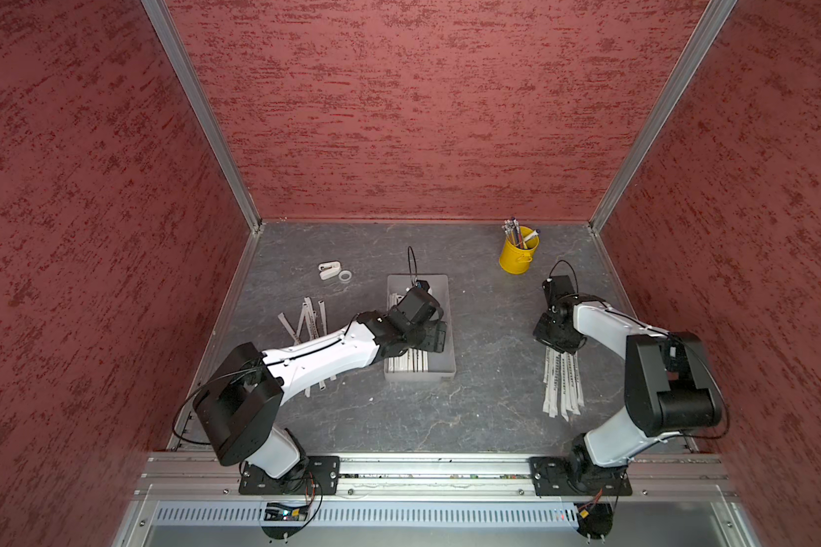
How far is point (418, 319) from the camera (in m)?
0.666
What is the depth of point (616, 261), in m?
1.167
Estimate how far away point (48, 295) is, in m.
0.555
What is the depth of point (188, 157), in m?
0.904
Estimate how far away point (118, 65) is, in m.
0.685
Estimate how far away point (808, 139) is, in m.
0.608
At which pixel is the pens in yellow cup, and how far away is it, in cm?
(511, 226), 97.6 cm
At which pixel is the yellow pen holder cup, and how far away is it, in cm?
(515, 260), 104.5 cm
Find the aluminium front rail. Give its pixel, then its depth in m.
(659, 474), 0.774 m
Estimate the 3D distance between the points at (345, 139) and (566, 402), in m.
0.897
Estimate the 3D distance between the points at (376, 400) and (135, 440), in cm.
50.0
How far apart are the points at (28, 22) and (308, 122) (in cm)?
53.9
